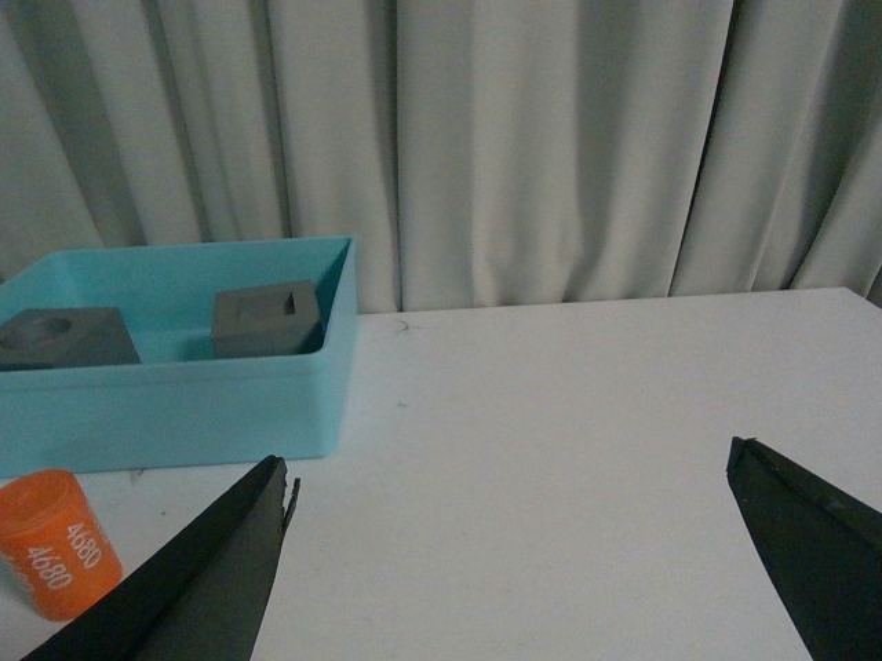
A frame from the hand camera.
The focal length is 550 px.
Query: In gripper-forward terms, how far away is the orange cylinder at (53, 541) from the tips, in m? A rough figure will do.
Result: 0.12
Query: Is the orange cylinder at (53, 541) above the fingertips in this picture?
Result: no
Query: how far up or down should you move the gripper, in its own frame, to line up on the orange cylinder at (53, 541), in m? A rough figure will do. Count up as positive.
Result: -0.18
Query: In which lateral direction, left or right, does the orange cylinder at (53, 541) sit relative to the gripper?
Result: left
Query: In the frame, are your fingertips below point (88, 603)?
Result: no
